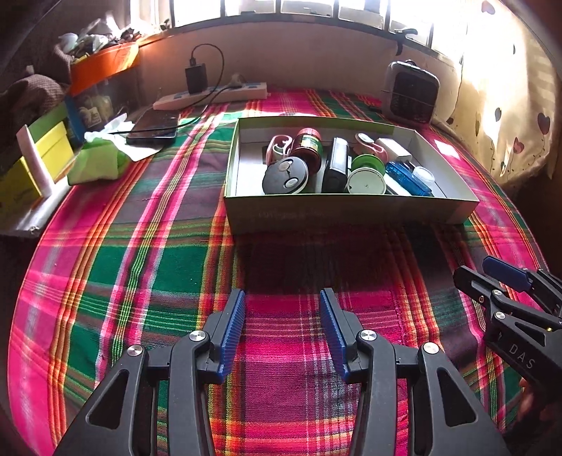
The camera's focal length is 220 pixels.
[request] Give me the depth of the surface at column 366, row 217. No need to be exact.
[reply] 15 centimetres.
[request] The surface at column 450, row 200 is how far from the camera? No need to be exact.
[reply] 14 centimetres.
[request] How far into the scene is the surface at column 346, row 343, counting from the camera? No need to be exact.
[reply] 7 centimetres.
